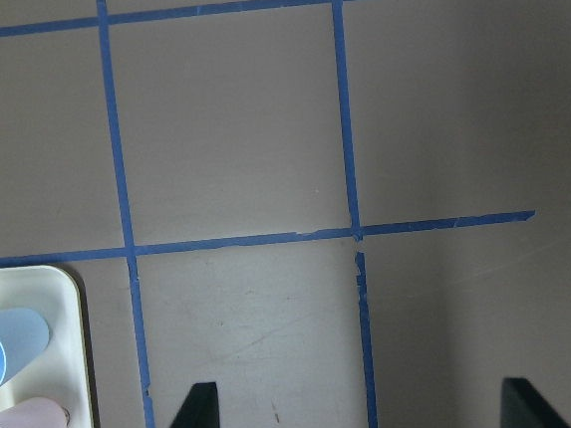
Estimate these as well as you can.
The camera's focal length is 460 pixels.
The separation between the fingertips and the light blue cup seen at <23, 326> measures 43 cm.
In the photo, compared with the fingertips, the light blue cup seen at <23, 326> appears higher.
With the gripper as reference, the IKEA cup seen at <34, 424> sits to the left.
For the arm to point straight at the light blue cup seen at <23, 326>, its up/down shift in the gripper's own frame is 8 cm down.
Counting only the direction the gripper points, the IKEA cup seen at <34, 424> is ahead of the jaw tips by 27 cm.
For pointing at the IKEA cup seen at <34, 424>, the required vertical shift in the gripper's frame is down.
